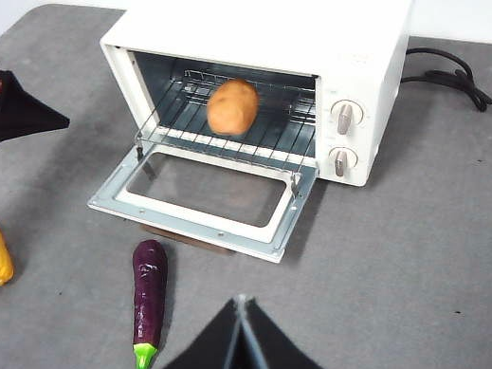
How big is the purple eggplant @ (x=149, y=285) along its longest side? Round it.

16 centimeters.

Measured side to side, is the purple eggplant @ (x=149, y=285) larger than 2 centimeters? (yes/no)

Yes.

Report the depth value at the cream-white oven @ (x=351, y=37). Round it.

49 centimeters.

